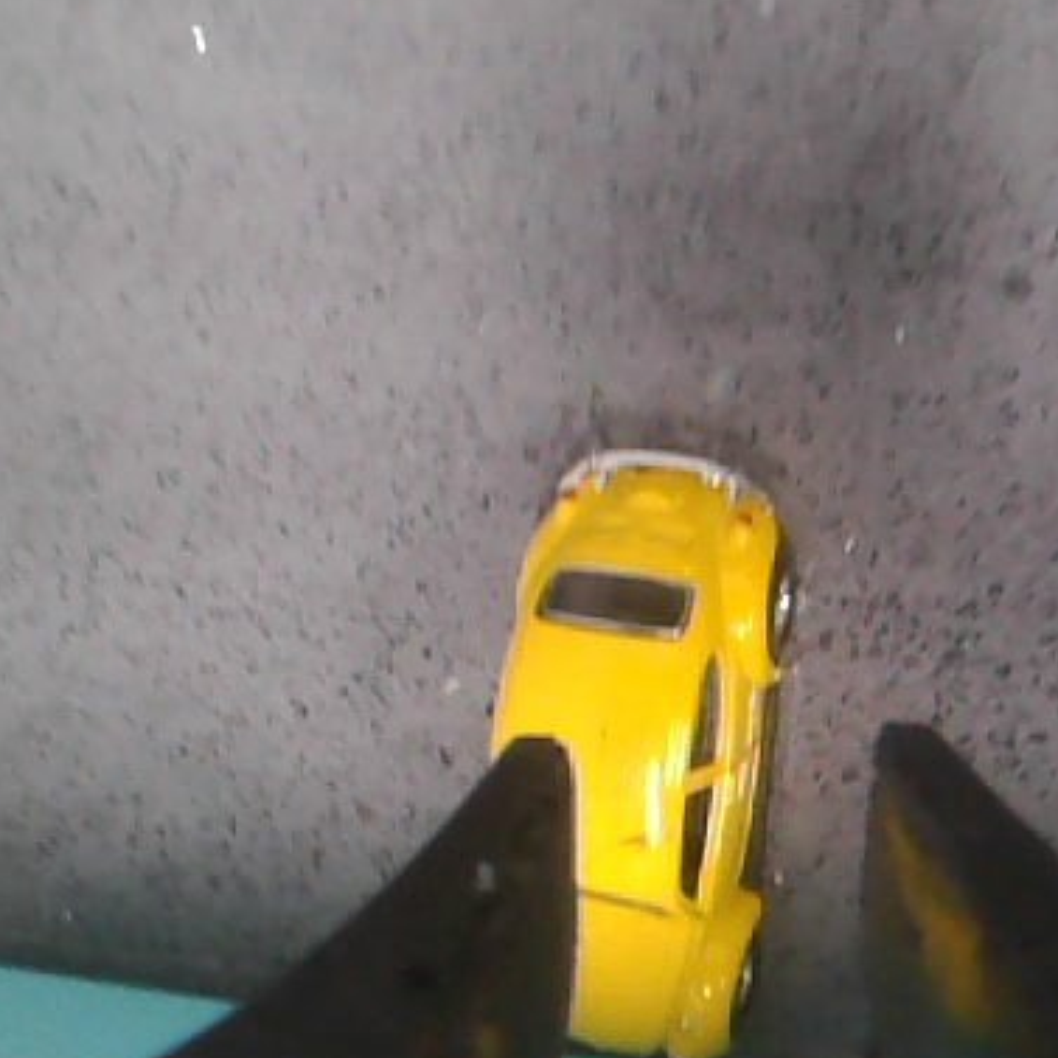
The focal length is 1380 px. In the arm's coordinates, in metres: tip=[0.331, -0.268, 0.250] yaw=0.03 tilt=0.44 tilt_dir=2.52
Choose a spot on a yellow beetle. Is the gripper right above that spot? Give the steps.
Yellow beetle: pixel (655, 604)
Spot straight below the gripper: (953, 642)
Offset right in the image: about -0.045 m
Offset up in the image: about 0.006 m
Image right, in the arm's axes = (cos(yaw), sin(yaw)) = (cos(0.03), sin(0.03)) = (1.000, 0.030)
Image up, in the arm's axes = (-sin(yaw), cos(yaw)) = (-0.030, 1.000)
Move = offset right * image right + offset up * image up = -0.045 * (1.000, 0.030) + 0.006 * (-0.030, 1.000) = (-0.045, 0.005) m
Target = tip + move = (0.331, -0.268) + (-0.045, 0.005) = (0.286, -0.263) m
Length of the move = sqrt((-0.045)^2 + 0.005^2) = 0.045 m
Lined up (within 0.02 m)? 0.045 >= 0.02, so no
